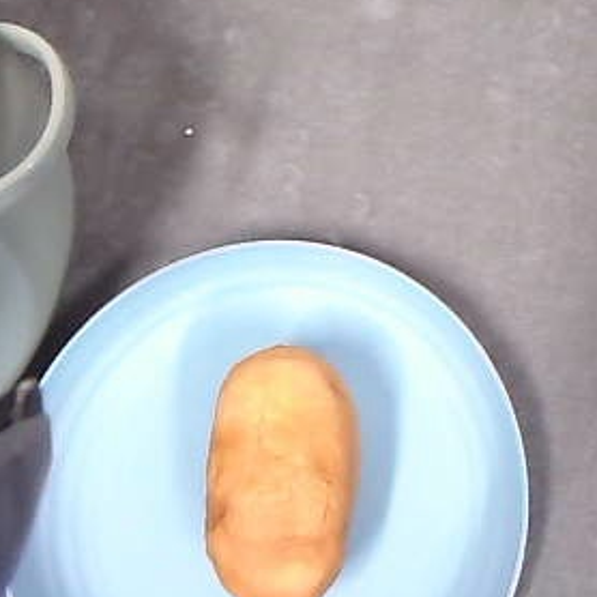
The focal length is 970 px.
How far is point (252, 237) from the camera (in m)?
0.434
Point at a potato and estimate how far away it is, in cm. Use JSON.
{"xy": [282, 452], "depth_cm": 33.9}
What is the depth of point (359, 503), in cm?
38.4
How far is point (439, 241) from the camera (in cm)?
42.7
